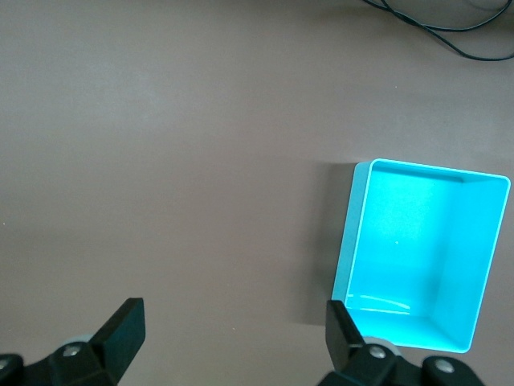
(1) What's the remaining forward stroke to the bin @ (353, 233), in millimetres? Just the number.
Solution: 383
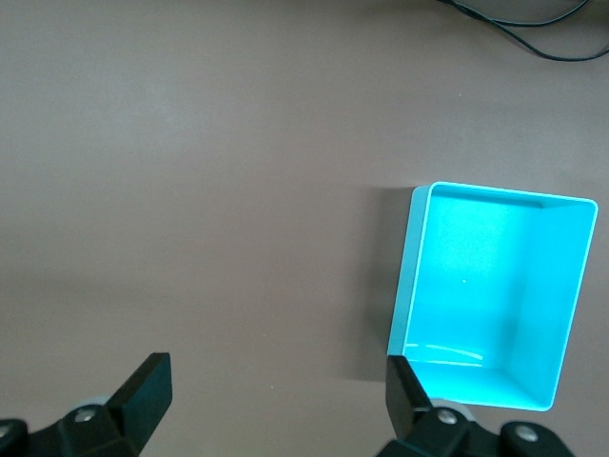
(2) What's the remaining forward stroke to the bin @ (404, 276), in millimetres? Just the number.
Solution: 411
